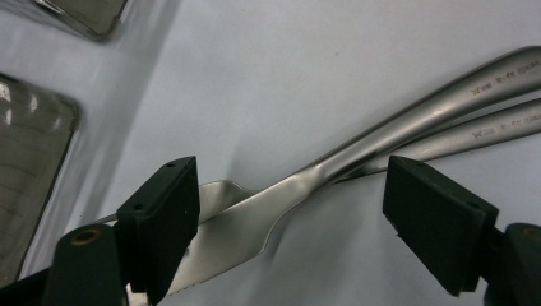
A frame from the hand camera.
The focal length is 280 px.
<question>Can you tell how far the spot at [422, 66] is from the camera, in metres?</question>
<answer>approx. 0.118 metres</answer>
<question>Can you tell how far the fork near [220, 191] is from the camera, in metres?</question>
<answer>approx. 0.121 metres</answer>
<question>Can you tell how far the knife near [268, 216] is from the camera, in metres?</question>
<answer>approx. 0.107 metres</answer>
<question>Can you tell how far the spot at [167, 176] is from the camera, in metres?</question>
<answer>approx. 0.080 metres</answer>
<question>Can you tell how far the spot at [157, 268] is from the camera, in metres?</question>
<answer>approx. 0.066 metres</answer>
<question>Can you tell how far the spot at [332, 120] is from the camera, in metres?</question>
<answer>approx. 0.121 metres</answer>
